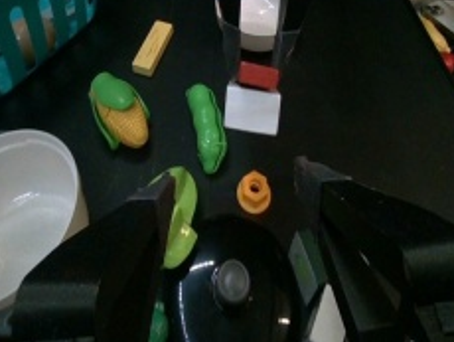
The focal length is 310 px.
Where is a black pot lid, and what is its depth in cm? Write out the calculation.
Location: (224, 281)
Edge pixels: (170, 298), (299, 298)
Size in pixels = 299 - 170 = 129 px
Real size ≈ 10.4 cm
Distance = focal length * real size / size in pixels = 310 * 10.4 / 129 = 25.0 cm
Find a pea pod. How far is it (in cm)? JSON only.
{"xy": [206, 129], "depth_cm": 31.9}
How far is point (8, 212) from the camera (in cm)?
27.9
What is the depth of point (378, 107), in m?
0.387
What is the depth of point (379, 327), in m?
0.101
